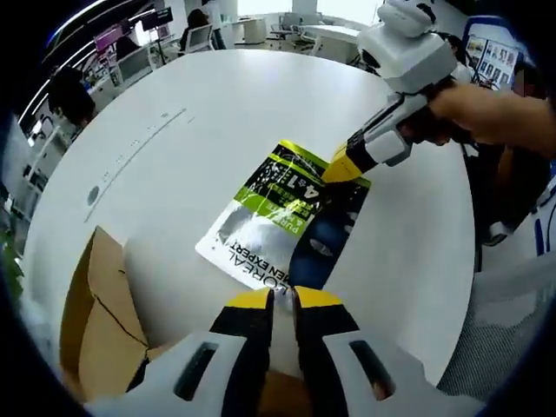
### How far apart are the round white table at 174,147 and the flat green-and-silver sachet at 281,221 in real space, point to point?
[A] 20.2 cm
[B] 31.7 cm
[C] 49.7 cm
A

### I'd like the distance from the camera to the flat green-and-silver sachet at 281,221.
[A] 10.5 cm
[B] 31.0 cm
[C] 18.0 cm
C

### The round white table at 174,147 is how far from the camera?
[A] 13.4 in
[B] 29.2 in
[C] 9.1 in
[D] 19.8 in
C

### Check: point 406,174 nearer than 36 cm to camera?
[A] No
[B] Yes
B

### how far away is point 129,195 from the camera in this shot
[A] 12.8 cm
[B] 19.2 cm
B

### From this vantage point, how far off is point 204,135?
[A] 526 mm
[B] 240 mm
B

